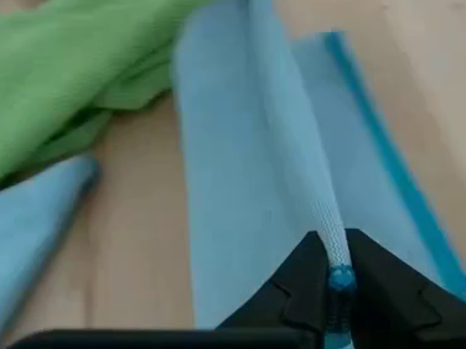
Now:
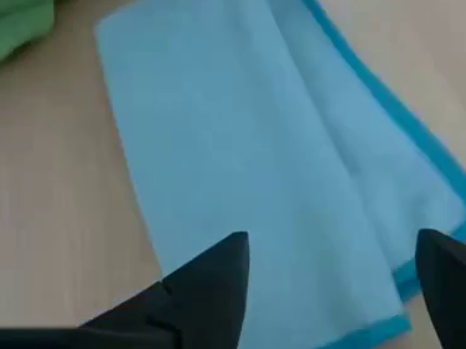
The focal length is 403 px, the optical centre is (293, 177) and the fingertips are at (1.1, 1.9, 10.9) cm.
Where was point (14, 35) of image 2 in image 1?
[151, 88]
